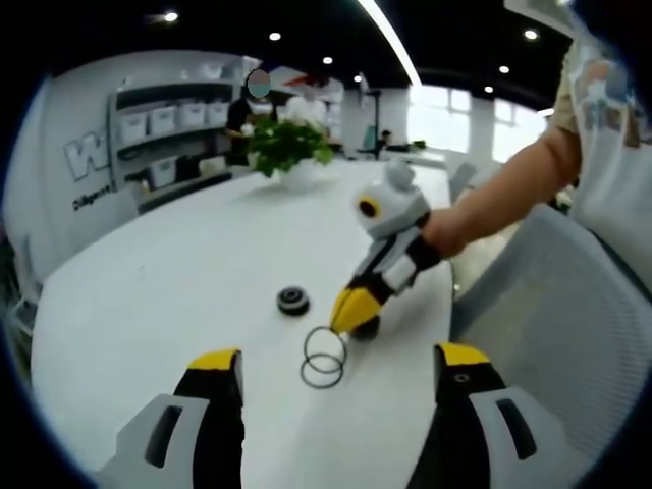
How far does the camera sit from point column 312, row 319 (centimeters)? approx. 26.4 cm
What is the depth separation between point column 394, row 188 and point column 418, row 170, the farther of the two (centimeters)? approx. 112.5 cm
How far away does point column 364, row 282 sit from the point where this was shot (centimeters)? approx. 22.9 cm
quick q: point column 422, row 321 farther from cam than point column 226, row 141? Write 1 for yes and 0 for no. 0
